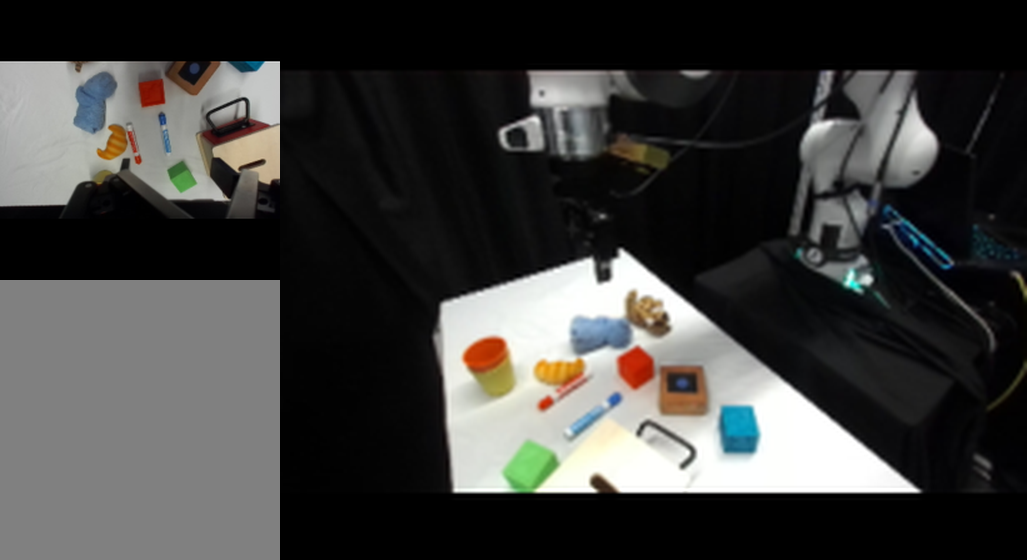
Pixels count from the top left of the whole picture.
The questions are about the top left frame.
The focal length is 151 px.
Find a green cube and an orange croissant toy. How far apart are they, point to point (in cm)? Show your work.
Green cube: at (181, 175), depth: about 42.9 cm
Orange croissant toy: at (114, 141), depth: about 41.7 cm
Offset in the image plane: about 21.2 cm
Depth offset = 42.9 - 41.7 = 1.2 cm
Total distance = sqrt(offset in the image plane^2 + depth offset^2) = sqrt(21.2^2 + 1.2^2) = 21.2 cm
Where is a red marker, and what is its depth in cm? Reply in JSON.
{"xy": [134, 143], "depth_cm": 42.8}
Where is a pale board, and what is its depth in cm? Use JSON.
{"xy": [246, 146], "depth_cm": 32.7}
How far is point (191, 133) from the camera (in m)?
0.435
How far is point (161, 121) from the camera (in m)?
0.409
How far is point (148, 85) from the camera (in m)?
0.343
